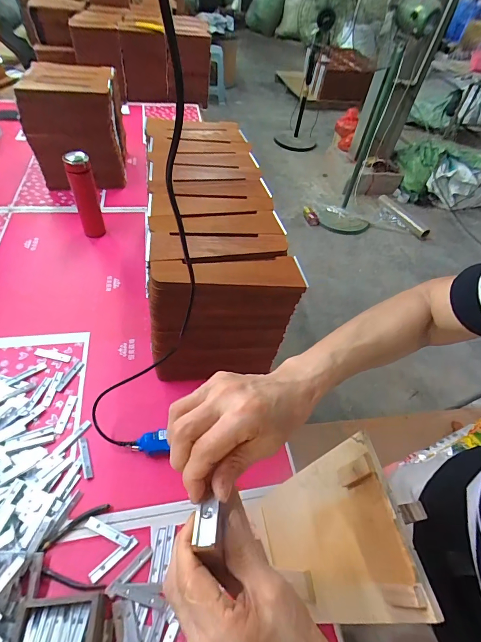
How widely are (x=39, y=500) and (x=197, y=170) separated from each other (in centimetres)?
72.4

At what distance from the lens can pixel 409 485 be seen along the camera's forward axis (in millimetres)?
495

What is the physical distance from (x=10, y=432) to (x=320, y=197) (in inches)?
101.60

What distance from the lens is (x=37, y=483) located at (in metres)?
0.598

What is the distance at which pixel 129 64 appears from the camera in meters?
1.682

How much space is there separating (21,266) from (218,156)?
623 millimetres

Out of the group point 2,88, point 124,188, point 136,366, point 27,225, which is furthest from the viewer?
point 2,88

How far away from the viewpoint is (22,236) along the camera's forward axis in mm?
1027

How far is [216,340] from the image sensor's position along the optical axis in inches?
26.14

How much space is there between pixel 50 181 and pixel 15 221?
7.60 inches

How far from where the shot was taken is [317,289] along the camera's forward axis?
208.4 centimetres

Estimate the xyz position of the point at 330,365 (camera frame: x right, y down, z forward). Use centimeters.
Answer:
(7.6, 3.8, 28.9)

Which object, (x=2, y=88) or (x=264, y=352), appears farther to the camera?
(x=2, y=88)

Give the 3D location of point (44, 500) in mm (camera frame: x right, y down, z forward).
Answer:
(-334, 306, 581)

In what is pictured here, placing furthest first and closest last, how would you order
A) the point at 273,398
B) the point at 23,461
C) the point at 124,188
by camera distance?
the point at 124,188
the point at 23,461
the point at 273,398

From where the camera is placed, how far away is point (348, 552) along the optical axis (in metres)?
0.335

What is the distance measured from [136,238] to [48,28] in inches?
67.31

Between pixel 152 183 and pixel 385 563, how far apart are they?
726 mm

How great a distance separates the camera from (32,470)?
0.614 metres

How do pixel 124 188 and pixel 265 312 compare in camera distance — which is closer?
pixel 265 312

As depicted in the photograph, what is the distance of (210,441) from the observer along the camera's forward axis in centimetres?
22.3

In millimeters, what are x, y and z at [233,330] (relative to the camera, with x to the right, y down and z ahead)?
(-14, 18, 650)

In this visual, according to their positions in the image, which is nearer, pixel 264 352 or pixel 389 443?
pixel 264 352
